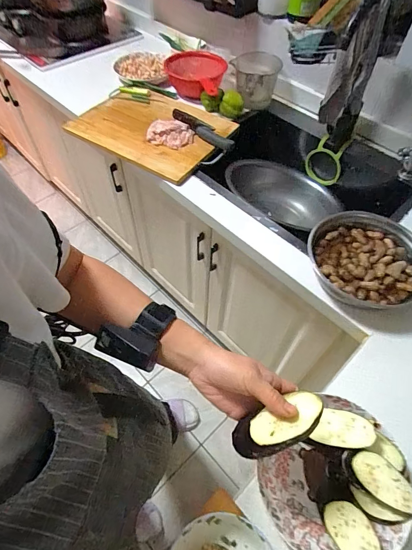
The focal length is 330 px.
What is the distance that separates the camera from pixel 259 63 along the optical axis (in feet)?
3.298

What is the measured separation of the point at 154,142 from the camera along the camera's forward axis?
869 millimetres

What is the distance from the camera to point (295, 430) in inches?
13.31

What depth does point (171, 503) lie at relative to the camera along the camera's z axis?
1.049 metres

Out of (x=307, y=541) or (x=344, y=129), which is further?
(x=344, y=129)

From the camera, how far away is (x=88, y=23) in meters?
1.168

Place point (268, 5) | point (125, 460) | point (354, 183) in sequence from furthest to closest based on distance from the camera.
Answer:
1. point (268, 5)
2. point (354, 183)
3. point (125, 460)

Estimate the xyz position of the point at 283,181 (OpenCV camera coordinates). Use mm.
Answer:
(236, -288, 1011)

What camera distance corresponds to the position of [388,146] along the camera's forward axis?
0.883 meters

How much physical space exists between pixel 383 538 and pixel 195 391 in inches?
35.52

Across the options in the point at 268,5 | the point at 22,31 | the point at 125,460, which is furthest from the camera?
the point at 22,31

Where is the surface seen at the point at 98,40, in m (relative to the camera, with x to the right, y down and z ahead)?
(-0.393, -0.856, 1.202)

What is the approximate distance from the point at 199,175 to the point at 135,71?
546 millimetres

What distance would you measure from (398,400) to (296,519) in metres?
0.260

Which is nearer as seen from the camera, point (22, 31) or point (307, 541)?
point (307, 541)

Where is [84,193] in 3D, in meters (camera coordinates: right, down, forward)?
(-0.566, -0.380, 1.531)

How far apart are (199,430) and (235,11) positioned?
134.0cm

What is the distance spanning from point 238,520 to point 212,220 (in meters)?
0.561

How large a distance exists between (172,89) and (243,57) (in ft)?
0.799

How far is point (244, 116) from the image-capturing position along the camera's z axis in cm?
100.1

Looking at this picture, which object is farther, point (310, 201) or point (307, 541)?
point (310, 201)

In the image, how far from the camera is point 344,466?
43.9cm

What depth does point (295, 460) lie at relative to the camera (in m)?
0.468
